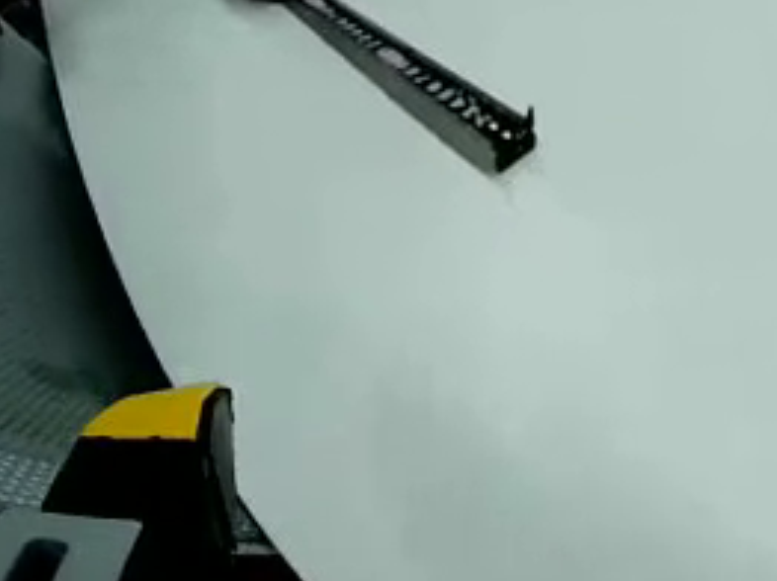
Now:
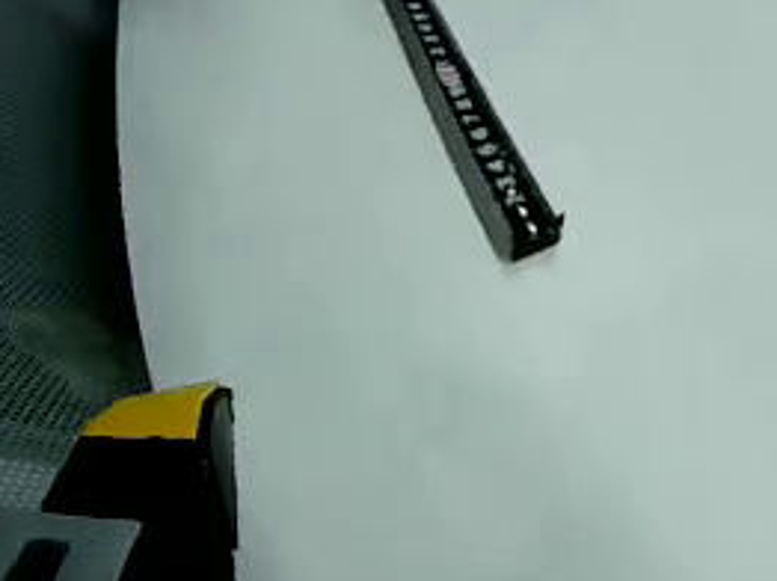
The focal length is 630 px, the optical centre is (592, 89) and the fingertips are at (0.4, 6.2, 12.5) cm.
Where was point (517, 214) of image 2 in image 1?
[490, 130]
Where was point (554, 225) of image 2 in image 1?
[526, 126]
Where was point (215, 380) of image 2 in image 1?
[214, 381]
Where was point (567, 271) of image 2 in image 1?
[549, 172]
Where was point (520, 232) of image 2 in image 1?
[498, 142]
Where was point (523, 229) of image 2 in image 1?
[500, 139]
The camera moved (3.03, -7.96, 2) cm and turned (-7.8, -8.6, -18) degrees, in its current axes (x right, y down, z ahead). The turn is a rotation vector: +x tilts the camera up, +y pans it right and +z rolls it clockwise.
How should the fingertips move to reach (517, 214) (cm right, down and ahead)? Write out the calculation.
Same point in image 1: (490, 130)
Lens distortion: small
Without the rotation = (490, 130) rotated by (7.8, 8.6, 18) degrees = (590, 27)
Parallax in y = 27 − 214 = -187 px
Pixels from centre = 27 − 89 = -62 px
Depth = (focal length × move down − pixels from centre × move ahead) / parallax = (630 × (-7.96) − (-62) × 2) / (-187) = (-5014.8 − (-124)) / (-187) = -4890.8 / (-187) = 26.2 cm
Right of the camera ≈ -3.2 cm
Down from the camera ≈ 5.3 cm
Offset = (right, down, depth) − fingertips = (-3.2, 5.3, 26.2) − (0.4, 6.2, 12.5) = (-3.6, -0.9, 13.7) cm
Between the fingers? no
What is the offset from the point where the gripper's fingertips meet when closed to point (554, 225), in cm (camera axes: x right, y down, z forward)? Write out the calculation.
Same point in image 1: (526, 126)
Lens distortion: small
Without the rotation = (526, 126) rotated by (7.8, 8.6, 18) degrees = (625, 34)
Parallax in y = 34 − 225 = -191 px
Pixels from centre = 34 − 89 = -55 px
Depth = (focal length × move down − pixels from centre × move ahead) / parallax = (630 × (-7.96) − (-55) × 2) / (-191) = (-5014.8 − (-110)) / (-191) = -4904.8 / (-191) = 25.7 cm
Right of the camera = (x − centre x) × depth / focal length = (554 − 592) × 25.7 / 630 = -1.6 cm
Down from the camera = (y − centre y) × depth / focal length = (225 − 89) × 25.7 / 630 = 5.5 cm
Offset = (right, down, depth) − fingertips = (-1.6, 5.5, 25.7) − (0.4, 6.2, 12.5) = (-2.0, -0.7, 13.2) cm
Between the fingers? no
